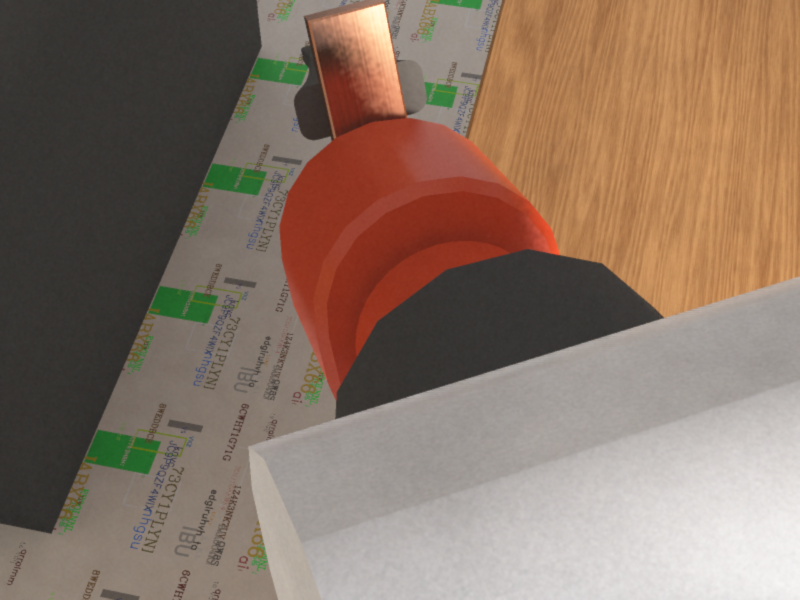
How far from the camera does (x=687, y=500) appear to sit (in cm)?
16.9

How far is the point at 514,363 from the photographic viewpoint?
216 millimetres

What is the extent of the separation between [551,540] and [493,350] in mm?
61

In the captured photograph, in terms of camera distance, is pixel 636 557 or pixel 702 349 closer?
pixel 636 557

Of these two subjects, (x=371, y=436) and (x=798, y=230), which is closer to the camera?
(x=371, y=436)

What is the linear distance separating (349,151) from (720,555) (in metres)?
0.173

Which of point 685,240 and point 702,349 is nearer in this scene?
point 702,349

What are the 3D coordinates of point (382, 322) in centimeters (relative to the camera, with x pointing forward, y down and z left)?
(24.9, 0.4, 0.3)

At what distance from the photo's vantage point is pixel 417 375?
22.9cm

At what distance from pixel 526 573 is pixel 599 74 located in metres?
0.534

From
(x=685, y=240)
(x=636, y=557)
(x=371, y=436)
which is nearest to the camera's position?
(x=636, y=557)

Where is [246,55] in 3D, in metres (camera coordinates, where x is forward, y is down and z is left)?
(1.622, -0.298, 0.187)

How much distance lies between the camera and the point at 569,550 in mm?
164

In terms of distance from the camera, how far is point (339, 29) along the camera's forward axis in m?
0.316

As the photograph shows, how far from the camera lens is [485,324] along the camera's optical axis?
9.00 inches

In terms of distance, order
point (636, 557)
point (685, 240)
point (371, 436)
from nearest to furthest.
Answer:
point (636, 557), point (371, 436), point (685, 240)

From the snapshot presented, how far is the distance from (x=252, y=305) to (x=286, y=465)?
1.253 metres

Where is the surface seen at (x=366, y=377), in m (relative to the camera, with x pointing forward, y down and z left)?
(0.245, 0.014, 0.006)

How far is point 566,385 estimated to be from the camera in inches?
7.40

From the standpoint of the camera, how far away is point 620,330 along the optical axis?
0.224 m

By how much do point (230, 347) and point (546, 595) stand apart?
1.246 m

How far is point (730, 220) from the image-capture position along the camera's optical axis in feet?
1.989

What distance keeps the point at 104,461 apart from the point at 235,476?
13.1cm
